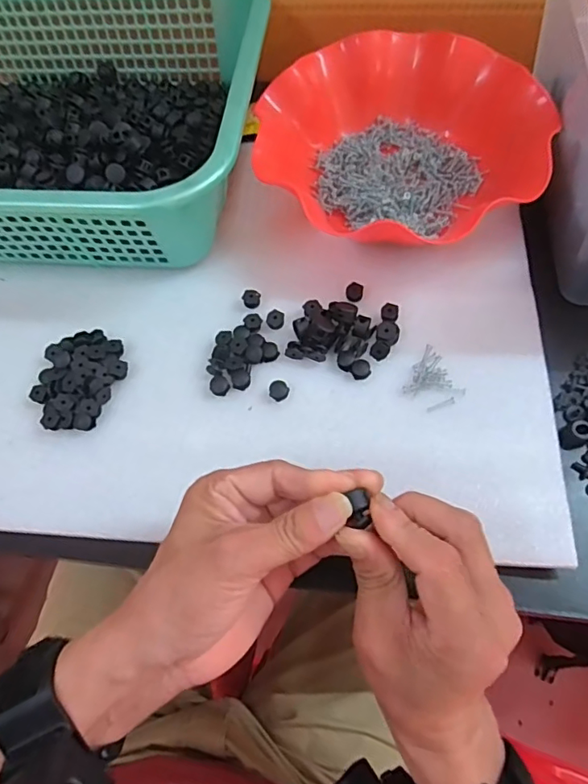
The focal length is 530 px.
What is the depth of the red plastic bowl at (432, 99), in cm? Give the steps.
Endpoints: (257, 129), (559, 129)
Physical span ≈ 25.1 cm
Span in the image = 559 - 257 = 302 px
Distance = focal length * physical span / span in the image = 530 * 25.1 / 302 = 44.0 cm
